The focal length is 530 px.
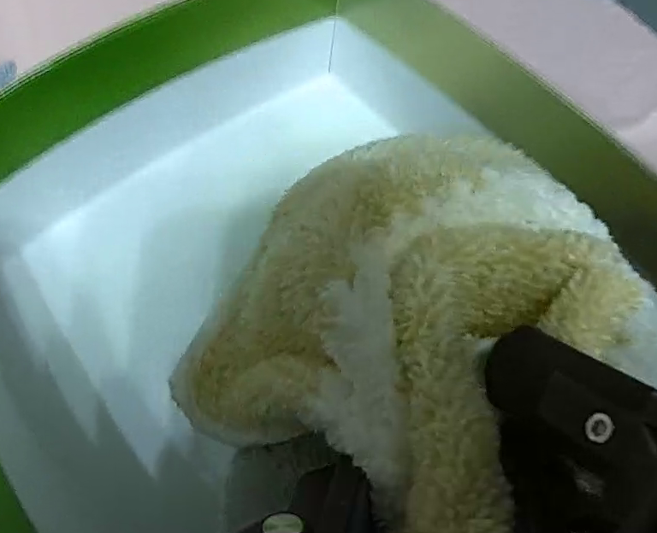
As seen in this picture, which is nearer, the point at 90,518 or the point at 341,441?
the point at 341,441

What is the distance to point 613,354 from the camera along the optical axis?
0.095 m

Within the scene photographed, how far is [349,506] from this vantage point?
8.3cm

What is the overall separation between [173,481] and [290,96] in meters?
0.173

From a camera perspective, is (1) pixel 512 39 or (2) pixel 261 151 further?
(1) pixel 512 39

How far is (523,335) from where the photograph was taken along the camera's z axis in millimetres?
92

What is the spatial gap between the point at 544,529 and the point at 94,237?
0.189m

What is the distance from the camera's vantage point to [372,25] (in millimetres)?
206

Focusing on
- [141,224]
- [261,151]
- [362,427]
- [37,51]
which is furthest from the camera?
[37,51]

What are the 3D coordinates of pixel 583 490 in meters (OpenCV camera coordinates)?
(0.041, 0.038, 0.074)

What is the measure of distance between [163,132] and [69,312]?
0.265 feet

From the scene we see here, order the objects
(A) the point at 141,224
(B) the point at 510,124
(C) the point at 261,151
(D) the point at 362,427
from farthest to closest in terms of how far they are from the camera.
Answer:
(C) the point at 261,151, (A) the point at 141,224, (B) the point at 510,124, (D) the point at 362,427

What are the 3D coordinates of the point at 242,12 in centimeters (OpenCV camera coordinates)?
(-3.8, -9.9, 18.8)

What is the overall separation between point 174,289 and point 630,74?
1.050ft

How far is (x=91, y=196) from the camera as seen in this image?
0.665 ft

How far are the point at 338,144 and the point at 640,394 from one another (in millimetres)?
181

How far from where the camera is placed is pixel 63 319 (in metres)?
0.180

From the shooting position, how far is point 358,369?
0.099 metres

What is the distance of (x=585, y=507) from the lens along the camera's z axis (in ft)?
0.235

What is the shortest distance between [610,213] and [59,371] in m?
0.202

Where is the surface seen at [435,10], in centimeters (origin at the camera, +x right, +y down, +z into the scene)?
(3.5, -9.5, 17.4)

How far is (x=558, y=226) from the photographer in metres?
0.113

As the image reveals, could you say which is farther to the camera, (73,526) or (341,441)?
(73,526)
